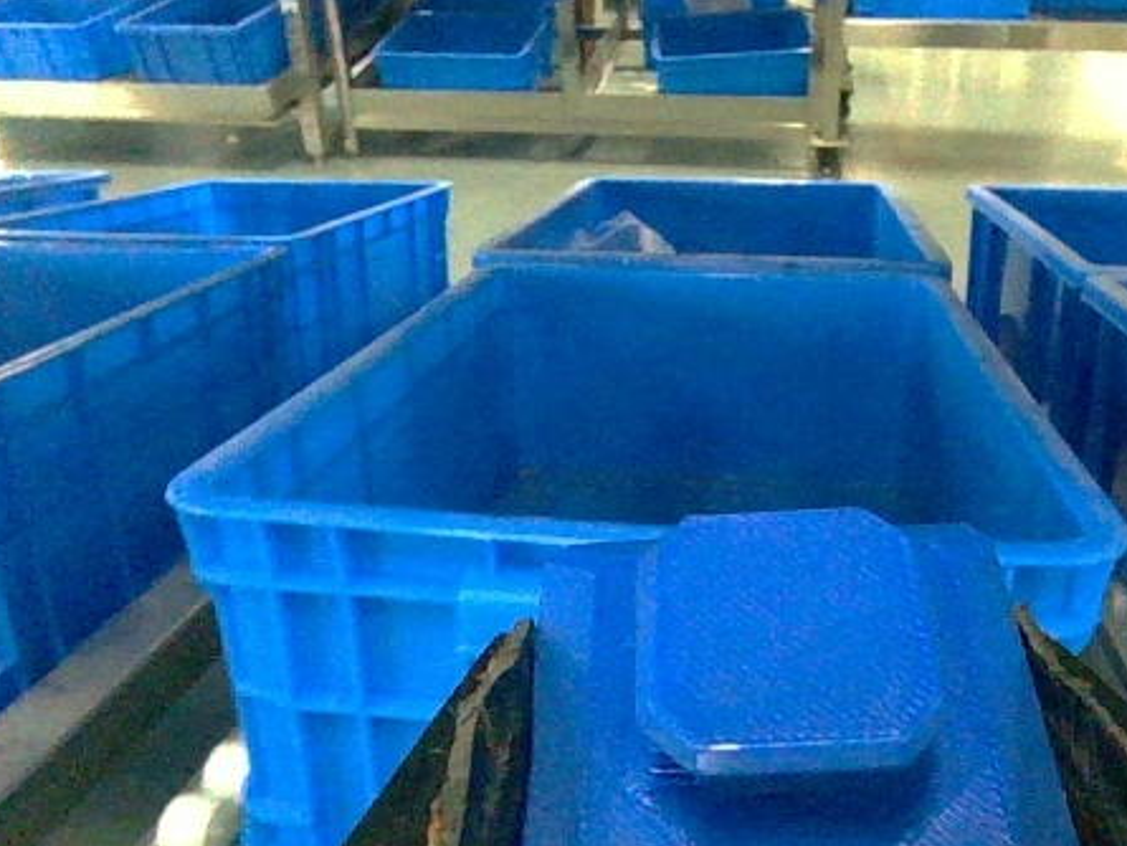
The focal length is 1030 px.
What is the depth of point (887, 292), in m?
0.710
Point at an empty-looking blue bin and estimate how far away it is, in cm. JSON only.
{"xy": [710, 221], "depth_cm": 114.8}
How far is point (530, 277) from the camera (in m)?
0.734
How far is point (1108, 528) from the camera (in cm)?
33.5
